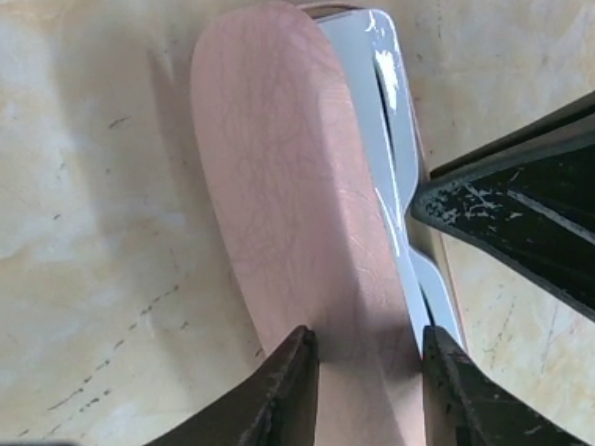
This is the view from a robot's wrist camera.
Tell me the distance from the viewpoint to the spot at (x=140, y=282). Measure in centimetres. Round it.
It's roughly 19 centimetres from the lens.
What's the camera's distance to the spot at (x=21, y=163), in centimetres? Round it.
Depth: 17 centimetres.
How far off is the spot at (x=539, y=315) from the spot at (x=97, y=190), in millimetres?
My estimate is 213 millimetres.
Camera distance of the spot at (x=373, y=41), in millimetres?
Looks like 174 millimetres.
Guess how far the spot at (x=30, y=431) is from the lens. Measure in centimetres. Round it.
About 17 centimetres from the camera.
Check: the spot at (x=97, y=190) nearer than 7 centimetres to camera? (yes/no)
No.
